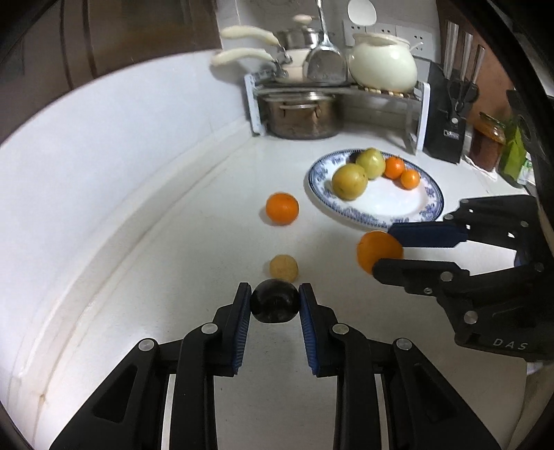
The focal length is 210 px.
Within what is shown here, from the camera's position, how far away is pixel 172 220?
29.5cm

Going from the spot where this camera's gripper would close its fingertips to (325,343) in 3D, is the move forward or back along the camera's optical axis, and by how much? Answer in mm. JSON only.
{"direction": "back", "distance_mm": 58}

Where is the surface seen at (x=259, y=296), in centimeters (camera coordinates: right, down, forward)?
(-0.9, 3.4, 11.2)

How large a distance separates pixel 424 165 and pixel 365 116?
276 mm

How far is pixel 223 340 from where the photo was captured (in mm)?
74

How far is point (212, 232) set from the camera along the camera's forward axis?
0.871 ft

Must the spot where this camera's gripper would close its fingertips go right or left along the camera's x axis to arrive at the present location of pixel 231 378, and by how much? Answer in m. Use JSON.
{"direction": "left", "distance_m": 0.035}

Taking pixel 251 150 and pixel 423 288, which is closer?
pixel 423 288

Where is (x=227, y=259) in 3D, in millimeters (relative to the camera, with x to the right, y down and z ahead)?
(-53, 28, 231)

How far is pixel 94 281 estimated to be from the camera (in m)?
0.203

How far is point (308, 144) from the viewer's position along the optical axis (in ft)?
1.418

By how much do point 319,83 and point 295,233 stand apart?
33.5 centimetres

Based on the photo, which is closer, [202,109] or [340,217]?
[340,217]

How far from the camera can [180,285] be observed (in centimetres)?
21.2

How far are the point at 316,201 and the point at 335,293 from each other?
0.139 metres

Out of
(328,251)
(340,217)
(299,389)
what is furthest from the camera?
(340,217)

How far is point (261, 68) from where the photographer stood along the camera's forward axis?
0.452m

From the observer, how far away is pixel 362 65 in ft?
0.939

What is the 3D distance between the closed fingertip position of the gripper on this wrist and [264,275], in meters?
0.082

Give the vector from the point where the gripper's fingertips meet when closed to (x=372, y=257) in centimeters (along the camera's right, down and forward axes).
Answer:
(6.0, -2.1, -0.9)

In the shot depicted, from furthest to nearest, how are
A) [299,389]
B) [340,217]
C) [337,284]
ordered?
1. [340,217]
2. [337,284]
3. [299,389]

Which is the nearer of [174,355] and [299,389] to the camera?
[174,355]

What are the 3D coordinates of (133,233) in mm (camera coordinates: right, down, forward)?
(-206, -2, 259)

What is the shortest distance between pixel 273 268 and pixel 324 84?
386 mm

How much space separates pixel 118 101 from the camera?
0.609ft

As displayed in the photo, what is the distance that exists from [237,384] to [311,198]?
24.3 centimetres

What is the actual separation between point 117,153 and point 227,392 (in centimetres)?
30.8
